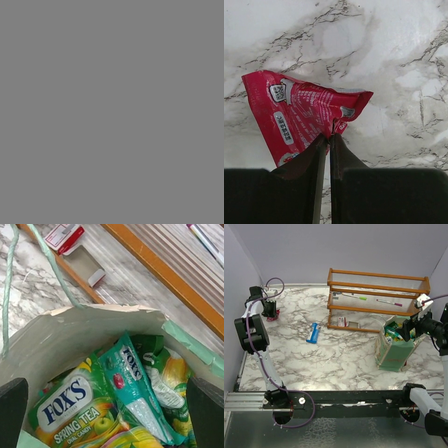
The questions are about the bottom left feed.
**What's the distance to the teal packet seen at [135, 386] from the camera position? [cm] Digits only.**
30.3

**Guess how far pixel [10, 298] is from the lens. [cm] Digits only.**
48.2

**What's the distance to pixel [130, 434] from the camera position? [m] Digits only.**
0.264

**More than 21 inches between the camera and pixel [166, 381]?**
no

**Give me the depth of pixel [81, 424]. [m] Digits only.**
0.286

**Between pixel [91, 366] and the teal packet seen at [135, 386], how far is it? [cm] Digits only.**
5.9

